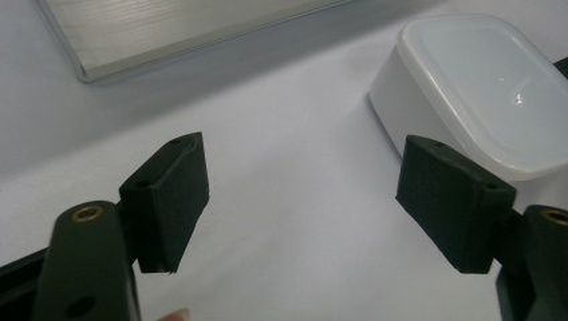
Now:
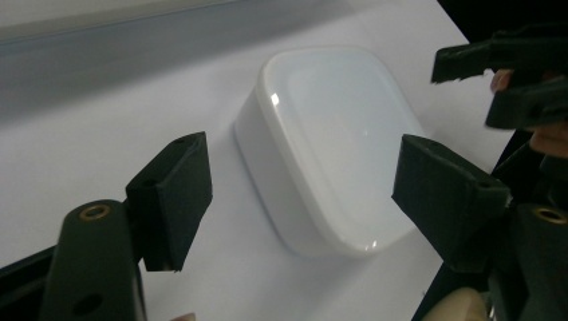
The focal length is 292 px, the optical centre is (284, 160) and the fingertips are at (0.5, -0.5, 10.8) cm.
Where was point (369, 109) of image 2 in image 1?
[501, 59]
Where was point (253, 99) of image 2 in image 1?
[393, 57]
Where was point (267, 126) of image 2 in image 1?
[408, 76]
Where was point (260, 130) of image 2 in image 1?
[400, 84]
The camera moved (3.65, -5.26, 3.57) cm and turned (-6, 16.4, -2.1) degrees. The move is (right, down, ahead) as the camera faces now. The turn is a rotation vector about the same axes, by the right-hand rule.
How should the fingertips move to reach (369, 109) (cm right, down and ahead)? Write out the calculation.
Match in image 1: (501, 59)
Lens distortion: small
With the camera's turn undone = (501, 59) rotated by (6, -16.4, 2.1) degrees = (400, 47)
Shift in y = 47 - 109 = -62 px
Pixels from centre = 47 - 160 = -113 px
Depth = (focal length * move down - pixels from centre * move ahead) / shift = (292 * (-5.26) - (-113) * 3.57) / (-62) = (-1535.92 - (-403.41)) / (-62) = -1132.51 / (-62) = 18.3 cm
Right of the camera = (x - centre x) * depth / focal length = (369 - 284) * 18.3 / 292 = 5.3 cm
Down from the camera = (y - centre y) * depth / focal length = (109 - 160) * 18.3 / 292 = -3.2 cm
From the fingertips = (right, down, depth) - fingertips = (5.3, -3.2, 18.3) - (0.5, -0.5, 10.8) = (4.8, -2.7, 7.5) cm
Between the fingers? no
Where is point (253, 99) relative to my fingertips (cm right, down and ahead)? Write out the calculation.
Match in image 1: (393, 57)
Lens distortion: small
With the camera's turn undone = (393, 57) rotated by (6, -16.4, 2.1) degrees = (311, 32)
Shift in y = 32 - 99 = -67 px
Pixels from centre = 32 - 160 = -128 px
Depth = (focal length * move down - pixels from centre * move ahead) / shift = (292 * (-5.26) - (-128) * 3.57) / (-67) = (-1535.92 - (-456.96)) / (-67) = -1078.96 / (-67) = 16.1 cm
Right of the camera = (x - centre x) * depth / focal length = (253 - 284) * 16.1 / 292 = -1.7 cm
Down from the camera = (y - centre y) * depth / focal length = (99 - 160) * 16.1 / 292 = -3.4 cm
From the fingertips = (right, down, depth) - fingertips = (-1.7, -3.4, 16.1) - (0.5, -0.5, 10.8) = (-2.2, -2.9, 5.3) cm
Between the fingers? no
